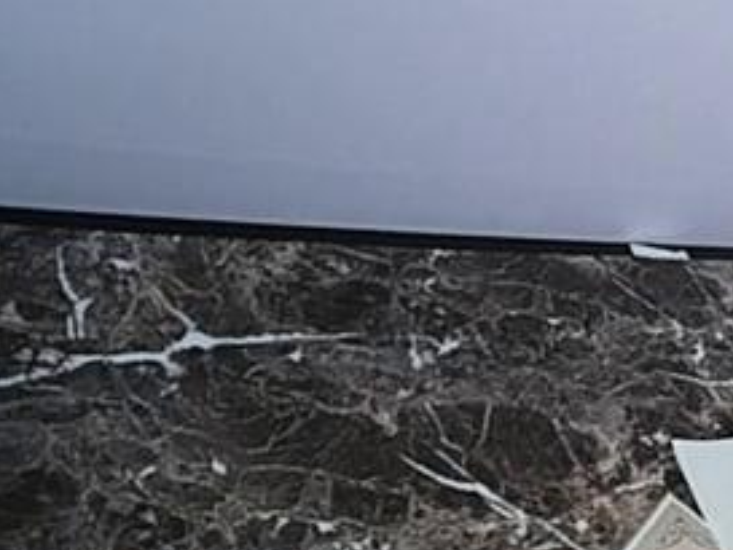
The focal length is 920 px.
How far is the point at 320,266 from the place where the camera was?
0.59m

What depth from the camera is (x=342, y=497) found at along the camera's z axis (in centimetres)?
47.1

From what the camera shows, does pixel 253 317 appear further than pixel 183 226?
No

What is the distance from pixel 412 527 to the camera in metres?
0.47

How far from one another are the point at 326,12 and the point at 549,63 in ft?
0.55

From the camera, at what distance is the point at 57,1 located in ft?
1.52

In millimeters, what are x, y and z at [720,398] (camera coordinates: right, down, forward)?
(259, 92, 638)

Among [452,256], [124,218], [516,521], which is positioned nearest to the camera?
[516,521]

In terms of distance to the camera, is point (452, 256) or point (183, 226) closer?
point (183, 226)

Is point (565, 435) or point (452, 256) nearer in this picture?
point (565, 435)

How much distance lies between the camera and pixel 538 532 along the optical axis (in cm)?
49.9

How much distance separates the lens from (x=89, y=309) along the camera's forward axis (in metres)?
0.50

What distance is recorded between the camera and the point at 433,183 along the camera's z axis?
65.3 cm

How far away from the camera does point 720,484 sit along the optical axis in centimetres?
57.5

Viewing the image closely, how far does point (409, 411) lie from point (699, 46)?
34.5 cm

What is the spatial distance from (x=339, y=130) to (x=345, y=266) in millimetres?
88

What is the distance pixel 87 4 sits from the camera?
0.47 metres

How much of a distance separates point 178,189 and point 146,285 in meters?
0.09

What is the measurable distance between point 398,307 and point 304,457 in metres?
0.14

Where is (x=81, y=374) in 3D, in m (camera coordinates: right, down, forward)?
(-0.147, 0.054, 0.465)

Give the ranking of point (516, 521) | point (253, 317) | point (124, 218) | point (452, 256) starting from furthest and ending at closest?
point (452, 256), point (124, 218), point (253, 317), point (516, 521)

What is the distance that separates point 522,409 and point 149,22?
0.32m

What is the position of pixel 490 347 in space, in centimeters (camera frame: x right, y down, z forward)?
(8.0, 4.7, 59.2)
